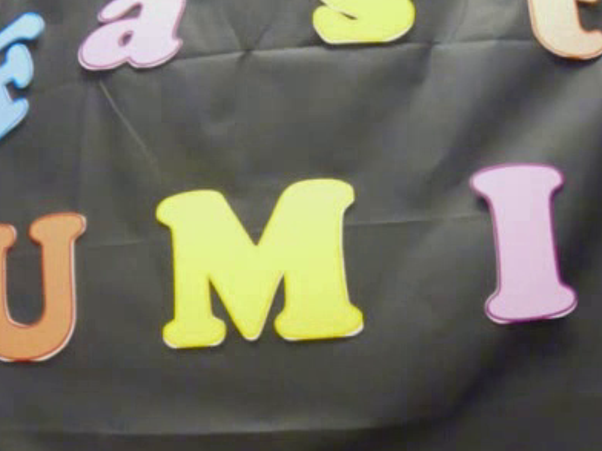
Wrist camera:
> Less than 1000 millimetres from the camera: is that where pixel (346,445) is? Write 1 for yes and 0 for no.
1
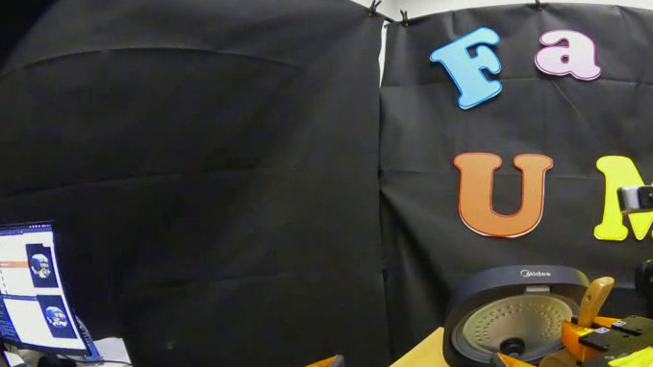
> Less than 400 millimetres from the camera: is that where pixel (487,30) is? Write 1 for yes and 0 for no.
0
